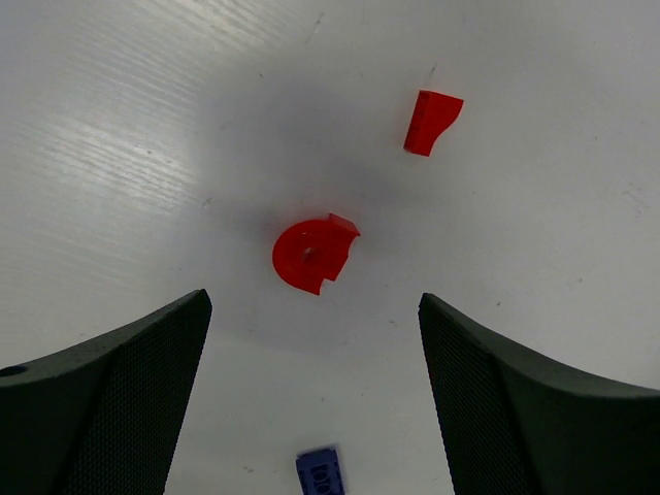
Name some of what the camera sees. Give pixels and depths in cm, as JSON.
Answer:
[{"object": "half-disc", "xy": [312, 253], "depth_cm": 22.9}, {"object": "blue brick", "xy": [320, 472], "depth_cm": 30.7}]

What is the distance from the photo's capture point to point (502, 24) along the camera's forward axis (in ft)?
0.67

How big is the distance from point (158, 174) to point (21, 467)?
0.537 ft

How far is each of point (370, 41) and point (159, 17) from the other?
9.8 centimetres

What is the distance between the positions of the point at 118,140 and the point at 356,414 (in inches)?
9.36

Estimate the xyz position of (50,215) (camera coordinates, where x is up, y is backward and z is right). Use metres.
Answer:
(0.018, -0.203, -0.142)

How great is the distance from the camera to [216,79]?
19.2 cm

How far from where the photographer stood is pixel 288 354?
265 mm

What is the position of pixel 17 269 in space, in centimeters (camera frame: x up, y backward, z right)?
(-1.0, -21.1, -16.5)

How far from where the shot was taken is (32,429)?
2.46 inches

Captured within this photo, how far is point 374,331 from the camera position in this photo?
270 millimetres

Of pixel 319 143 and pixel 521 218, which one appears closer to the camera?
pixel 319 143

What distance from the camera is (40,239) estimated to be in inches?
8.15

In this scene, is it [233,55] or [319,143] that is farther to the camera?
[319,143]

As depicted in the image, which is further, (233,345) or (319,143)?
(233,345)

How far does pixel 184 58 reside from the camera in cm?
18.6

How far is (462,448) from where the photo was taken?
0.10 metres

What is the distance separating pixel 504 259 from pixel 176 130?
213 mm
